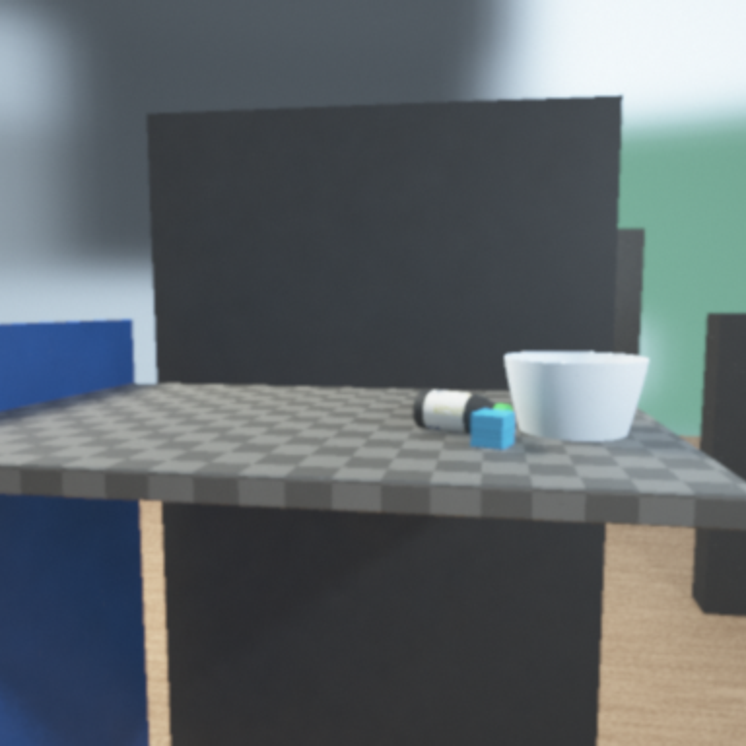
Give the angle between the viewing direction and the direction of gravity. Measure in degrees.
84°

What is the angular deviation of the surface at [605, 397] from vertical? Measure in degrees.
13°

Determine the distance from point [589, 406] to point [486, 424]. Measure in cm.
12.3 cm

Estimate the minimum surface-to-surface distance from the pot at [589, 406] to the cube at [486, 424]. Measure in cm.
4.5 cm

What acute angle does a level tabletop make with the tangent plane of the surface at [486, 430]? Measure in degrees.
90°

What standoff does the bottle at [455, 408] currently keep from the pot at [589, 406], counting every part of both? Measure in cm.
1.9 cm

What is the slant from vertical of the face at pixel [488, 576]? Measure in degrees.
0°

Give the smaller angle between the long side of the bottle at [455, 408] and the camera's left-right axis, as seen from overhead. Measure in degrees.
36°

